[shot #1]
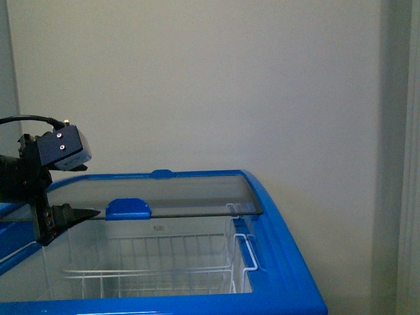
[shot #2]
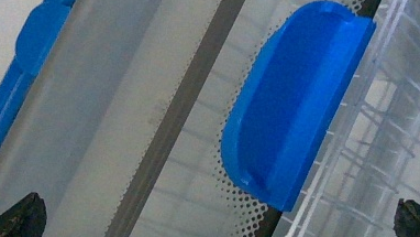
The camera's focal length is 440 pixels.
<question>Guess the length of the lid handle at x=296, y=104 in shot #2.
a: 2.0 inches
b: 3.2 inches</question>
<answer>b</answer>
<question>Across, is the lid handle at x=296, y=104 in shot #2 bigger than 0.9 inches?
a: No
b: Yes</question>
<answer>b</answer>
